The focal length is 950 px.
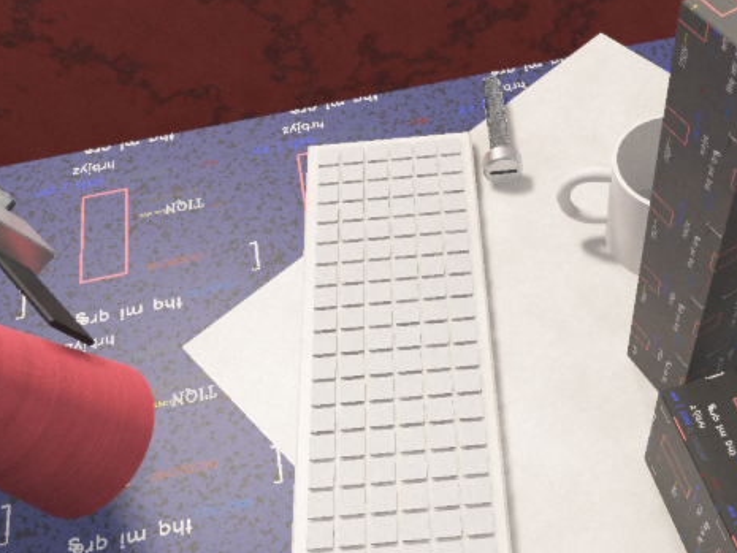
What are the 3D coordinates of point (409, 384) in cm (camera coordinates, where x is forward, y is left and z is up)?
(62.1, -2.7, -7.0)

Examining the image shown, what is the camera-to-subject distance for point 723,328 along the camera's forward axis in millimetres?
534

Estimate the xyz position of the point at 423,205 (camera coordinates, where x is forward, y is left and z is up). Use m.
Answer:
(0.707, -0.042, 0.053)

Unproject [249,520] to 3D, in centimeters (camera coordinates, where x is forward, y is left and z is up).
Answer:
(60.2, 7.3, -15.1)

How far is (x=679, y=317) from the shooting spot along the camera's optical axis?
530mm

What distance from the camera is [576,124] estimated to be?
75.6 centimetres

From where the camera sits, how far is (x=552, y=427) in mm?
606

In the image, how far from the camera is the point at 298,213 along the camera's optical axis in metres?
0.742

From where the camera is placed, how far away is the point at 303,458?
0.605 metres

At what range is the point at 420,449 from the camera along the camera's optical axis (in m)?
0.593

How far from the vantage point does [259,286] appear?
706mm

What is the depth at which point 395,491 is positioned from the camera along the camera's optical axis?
0.579m
